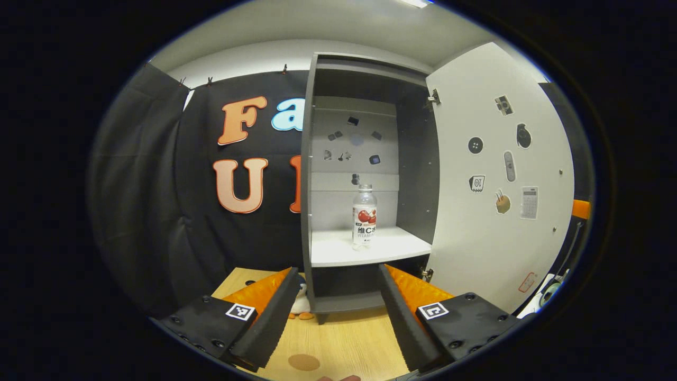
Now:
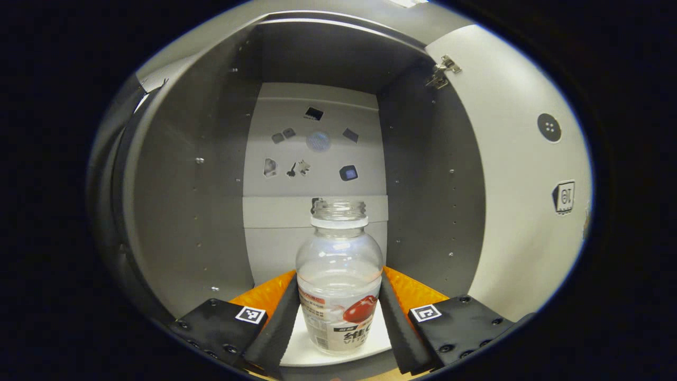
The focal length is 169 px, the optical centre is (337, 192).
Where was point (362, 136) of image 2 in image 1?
[384, 136]
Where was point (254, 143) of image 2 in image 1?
[317, 140]
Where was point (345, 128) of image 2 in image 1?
[373, 131]
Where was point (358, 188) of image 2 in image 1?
[380, 169]
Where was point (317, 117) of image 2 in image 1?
[355, 123]
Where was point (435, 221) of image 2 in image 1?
[419, 190]
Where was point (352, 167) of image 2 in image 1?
[377, 156]
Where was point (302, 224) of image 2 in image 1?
[345, 189]
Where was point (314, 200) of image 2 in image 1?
[353, 175]
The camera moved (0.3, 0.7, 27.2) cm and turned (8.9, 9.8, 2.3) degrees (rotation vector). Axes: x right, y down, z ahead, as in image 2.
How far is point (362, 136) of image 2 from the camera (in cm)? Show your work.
Match in image 1: (384, 136)
Lens distortion: too large to triangulate
Depth by eye ≈ 42.9 cm
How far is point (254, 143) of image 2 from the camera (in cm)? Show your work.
Match in image 1: (317, 140)
Lens distortion: too large to triangulate
Depth by eye ≈ 34.3 cm
